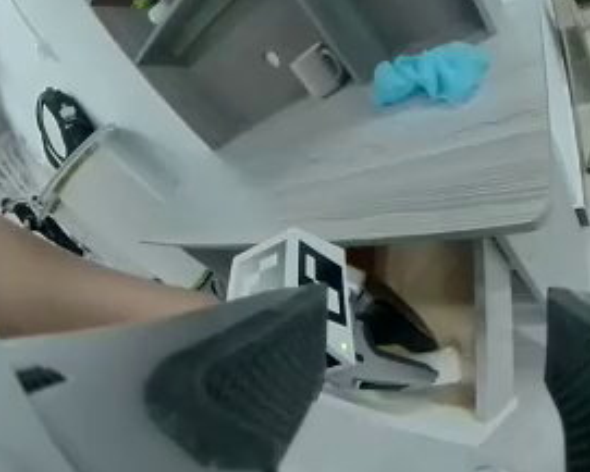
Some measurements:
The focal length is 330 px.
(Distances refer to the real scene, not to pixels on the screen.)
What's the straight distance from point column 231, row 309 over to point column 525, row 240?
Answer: 13.6in.
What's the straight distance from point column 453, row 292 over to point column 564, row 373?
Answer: 12.2in.
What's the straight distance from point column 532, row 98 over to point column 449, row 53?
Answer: 5.3in.
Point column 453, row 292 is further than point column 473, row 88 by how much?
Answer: 3.0in.
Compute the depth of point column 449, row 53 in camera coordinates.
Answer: 12.0in.
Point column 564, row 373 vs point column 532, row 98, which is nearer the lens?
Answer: Point column 564, row 373.
